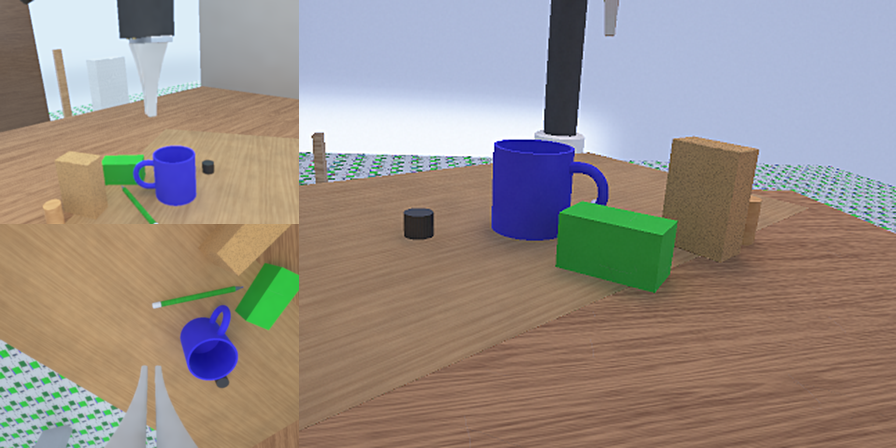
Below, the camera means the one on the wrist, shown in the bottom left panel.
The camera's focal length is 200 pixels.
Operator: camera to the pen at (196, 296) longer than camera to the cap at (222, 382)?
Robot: No.
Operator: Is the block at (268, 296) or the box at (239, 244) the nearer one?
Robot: It looks like the box is nearer.
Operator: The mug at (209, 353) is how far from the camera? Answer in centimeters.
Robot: Close to 36.1 cm.
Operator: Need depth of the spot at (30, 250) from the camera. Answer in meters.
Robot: I'd say 0.296 m.
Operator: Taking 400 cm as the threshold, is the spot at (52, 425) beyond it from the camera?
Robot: No.
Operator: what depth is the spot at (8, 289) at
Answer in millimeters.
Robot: I'd estimate 323 mm.
